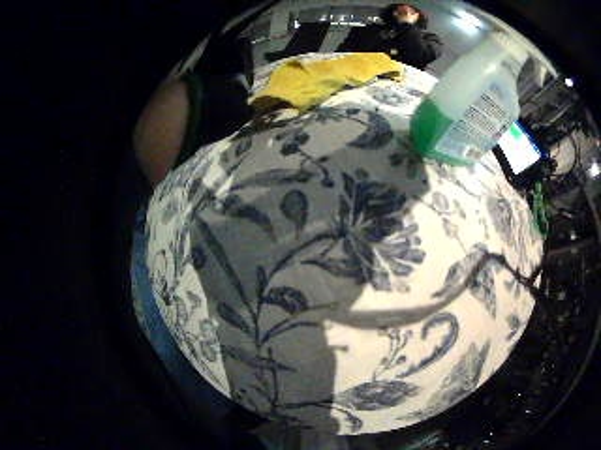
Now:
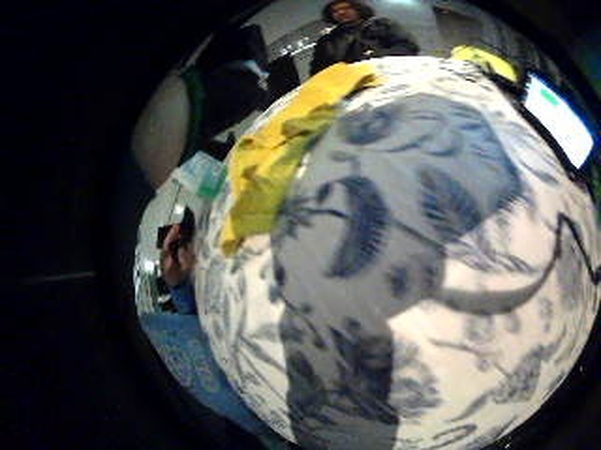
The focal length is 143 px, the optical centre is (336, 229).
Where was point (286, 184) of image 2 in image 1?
[321, 102]
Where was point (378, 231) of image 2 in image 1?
[385, 136]
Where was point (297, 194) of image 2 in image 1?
[329, 109]
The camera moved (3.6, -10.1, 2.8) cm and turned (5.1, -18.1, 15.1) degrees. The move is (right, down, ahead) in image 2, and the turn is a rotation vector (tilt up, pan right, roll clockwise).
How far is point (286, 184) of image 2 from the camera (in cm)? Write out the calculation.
In image 1: (321, 102)
Lens distortion: too large to triangulate
Estimated depth ≈ 13.1 cm
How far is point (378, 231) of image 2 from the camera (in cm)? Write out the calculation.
In image 1: (385, 136)
Lens distortion: too large to triangulate
Estimated depth ≈ 8.7 cm
